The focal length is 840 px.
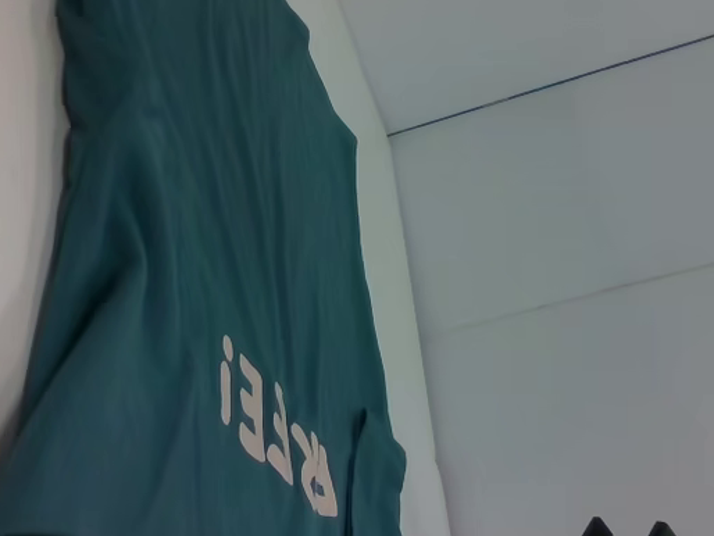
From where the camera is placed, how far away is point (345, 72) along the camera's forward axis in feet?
3.615

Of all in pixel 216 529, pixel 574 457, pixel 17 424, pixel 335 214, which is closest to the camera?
pixel 17 424

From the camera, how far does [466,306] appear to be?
121.4 centimetres

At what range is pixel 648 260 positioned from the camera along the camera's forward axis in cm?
117.0

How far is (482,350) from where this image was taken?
3.831 ft

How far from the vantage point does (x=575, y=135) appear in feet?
4.306

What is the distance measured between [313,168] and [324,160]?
0.063 metres

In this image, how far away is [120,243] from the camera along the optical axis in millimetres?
316

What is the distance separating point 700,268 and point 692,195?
11.9 cm

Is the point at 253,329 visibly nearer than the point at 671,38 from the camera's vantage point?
Yes

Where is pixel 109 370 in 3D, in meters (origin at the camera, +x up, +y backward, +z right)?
(-0.033, -0.273, -0.080)

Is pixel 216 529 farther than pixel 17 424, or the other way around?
pixel 216 529

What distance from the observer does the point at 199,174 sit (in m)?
0.457

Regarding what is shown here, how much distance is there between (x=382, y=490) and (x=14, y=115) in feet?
1.450

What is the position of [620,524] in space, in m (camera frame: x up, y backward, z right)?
(-0.301, -0.993, 0.308)

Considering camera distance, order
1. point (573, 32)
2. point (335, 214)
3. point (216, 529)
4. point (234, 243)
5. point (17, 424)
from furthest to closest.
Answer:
point (573, 32), point (335, 214), point (234, 243), point (216, 529), point (17, 424)

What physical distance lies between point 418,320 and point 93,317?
3.126 feet

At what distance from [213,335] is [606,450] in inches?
29.84

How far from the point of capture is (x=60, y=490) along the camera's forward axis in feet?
0.746

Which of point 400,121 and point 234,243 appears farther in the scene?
point 400,121

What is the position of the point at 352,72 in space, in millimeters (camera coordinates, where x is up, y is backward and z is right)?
(266, -1160, -7)

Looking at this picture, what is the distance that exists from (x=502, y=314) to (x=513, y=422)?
0.165 m

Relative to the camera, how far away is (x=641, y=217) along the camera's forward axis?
120.8cm
